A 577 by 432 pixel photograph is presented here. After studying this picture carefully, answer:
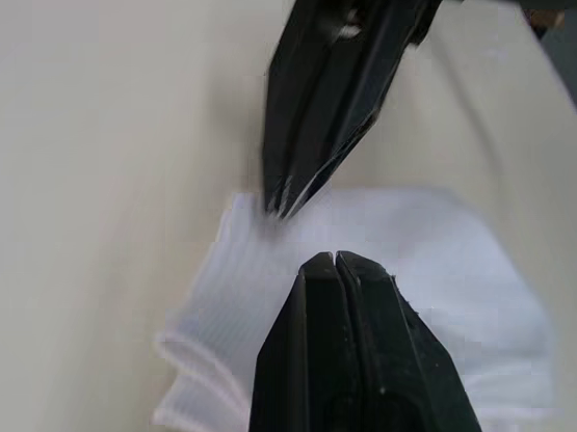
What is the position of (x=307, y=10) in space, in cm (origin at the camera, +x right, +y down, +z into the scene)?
(0.5, -5.5, 10.9)

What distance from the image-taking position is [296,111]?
107mm

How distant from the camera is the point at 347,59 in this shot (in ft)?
0.336

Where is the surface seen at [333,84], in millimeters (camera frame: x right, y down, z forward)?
(11, -33, 103)

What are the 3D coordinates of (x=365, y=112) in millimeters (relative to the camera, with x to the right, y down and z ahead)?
(19, -26, 103)

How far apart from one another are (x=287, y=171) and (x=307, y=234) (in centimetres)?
2.3

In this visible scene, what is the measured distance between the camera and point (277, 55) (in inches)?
4.45

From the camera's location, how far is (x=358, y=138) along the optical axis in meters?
0.109

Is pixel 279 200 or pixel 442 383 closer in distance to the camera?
pixel 442 383

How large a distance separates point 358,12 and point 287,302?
0.079 metres

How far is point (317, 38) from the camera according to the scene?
109 millimetres

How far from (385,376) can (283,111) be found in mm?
74

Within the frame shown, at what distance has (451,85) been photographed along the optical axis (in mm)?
264

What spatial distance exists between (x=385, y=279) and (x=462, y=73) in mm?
244

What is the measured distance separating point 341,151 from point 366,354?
59mm

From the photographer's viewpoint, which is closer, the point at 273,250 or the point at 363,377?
the point at 363,377

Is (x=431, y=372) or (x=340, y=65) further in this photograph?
(x=340, y=65)

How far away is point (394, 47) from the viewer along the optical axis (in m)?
0.103

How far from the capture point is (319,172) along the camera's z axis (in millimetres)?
107

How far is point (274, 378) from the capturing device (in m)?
0.061

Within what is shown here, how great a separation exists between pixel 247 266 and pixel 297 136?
0.121 feet
